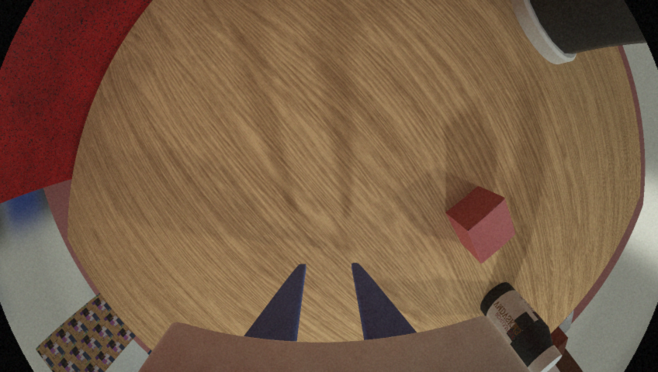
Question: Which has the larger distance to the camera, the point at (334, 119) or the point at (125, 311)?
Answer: point at (125, 311)

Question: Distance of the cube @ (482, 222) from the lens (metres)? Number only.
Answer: 0.108

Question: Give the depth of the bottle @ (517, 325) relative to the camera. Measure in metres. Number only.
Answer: 0.104

